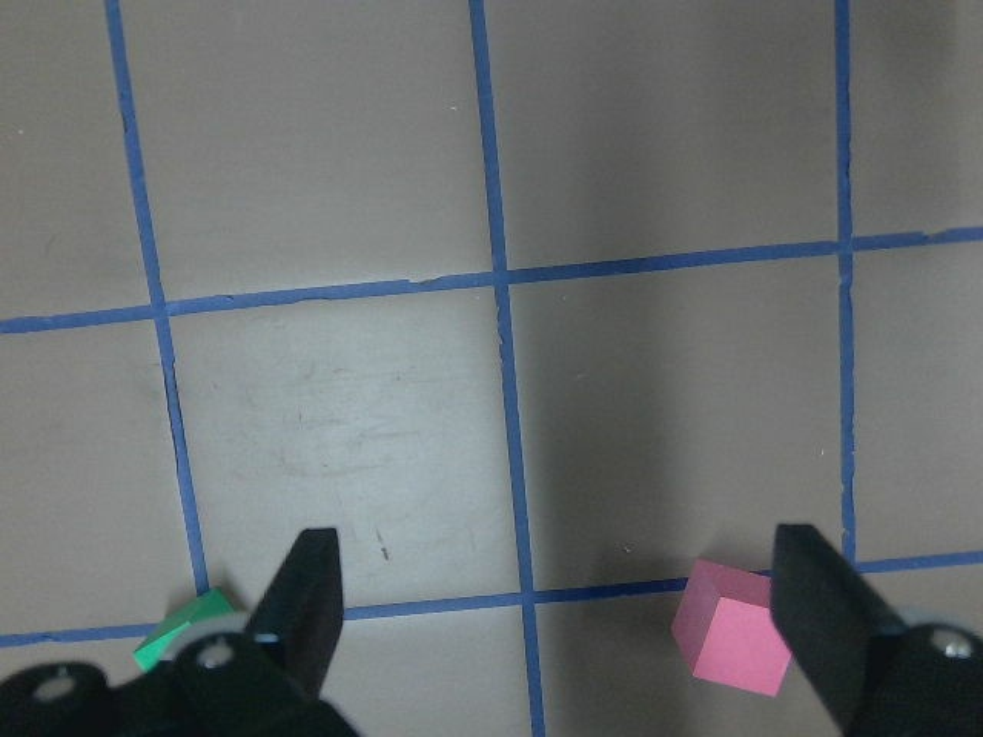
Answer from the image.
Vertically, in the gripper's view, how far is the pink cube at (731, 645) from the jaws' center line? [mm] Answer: Down by 214 mm.
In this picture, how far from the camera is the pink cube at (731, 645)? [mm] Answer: 485 mm.
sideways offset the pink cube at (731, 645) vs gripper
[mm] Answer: Right by 136 mm.
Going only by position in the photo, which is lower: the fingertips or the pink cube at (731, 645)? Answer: The pink cube at (731, 645).
